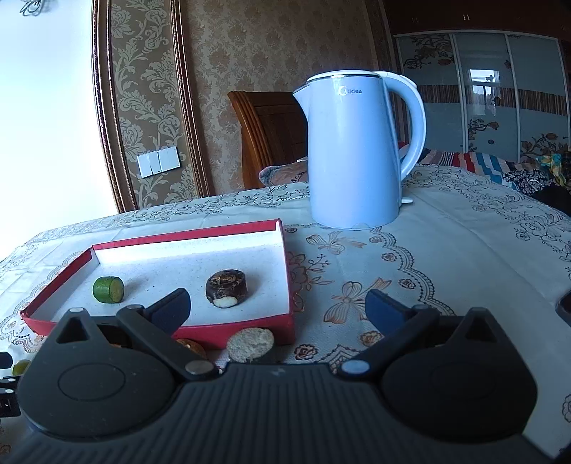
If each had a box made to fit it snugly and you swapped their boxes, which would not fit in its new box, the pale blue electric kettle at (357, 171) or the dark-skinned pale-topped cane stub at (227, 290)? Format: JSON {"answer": "the pale blue electric kettle"}
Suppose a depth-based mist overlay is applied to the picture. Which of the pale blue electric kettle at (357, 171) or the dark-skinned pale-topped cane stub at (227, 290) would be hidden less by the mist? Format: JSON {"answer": "the dark-skinned pale-topped cane stub"}
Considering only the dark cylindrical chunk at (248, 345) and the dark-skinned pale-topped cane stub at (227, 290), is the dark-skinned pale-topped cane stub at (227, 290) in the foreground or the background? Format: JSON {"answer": "the background"}
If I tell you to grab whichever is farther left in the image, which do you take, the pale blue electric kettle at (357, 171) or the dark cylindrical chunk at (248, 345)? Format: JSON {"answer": "the dark cylindrical chunk"}
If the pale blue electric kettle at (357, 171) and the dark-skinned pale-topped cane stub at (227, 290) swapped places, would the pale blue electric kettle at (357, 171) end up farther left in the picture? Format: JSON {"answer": "yes"}
